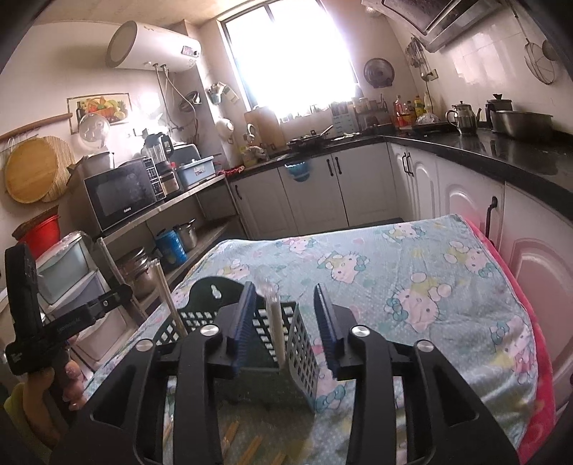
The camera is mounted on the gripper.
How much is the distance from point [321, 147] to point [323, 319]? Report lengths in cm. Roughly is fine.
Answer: About 158 centimeters.
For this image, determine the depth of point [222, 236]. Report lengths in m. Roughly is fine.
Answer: Roughly 1.78 meters from the viewpoint.
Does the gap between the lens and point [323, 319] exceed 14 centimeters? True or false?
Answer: False
